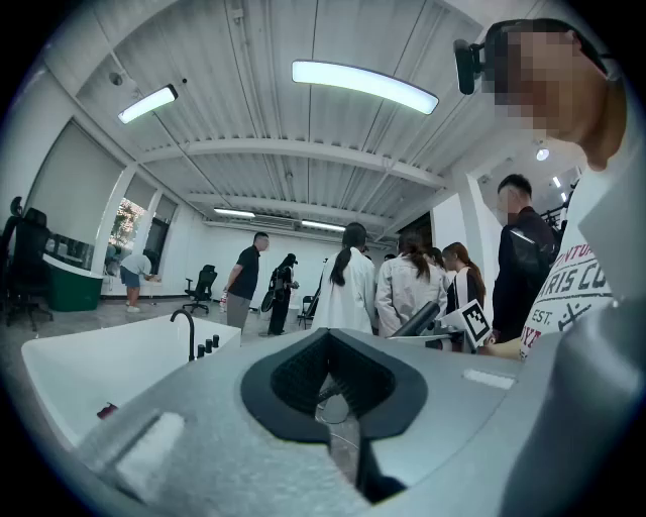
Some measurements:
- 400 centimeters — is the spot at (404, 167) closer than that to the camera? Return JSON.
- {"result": true}
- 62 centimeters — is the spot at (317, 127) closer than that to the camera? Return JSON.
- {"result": false}
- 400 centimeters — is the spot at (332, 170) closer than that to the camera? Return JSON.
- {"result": true}
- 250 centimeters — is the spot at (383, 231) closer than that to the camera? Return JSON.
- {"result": false}
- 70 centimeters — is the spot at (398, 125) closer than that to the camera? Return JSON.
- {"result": false}
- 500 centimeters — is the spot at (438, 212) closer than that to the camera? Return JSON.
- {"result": true}
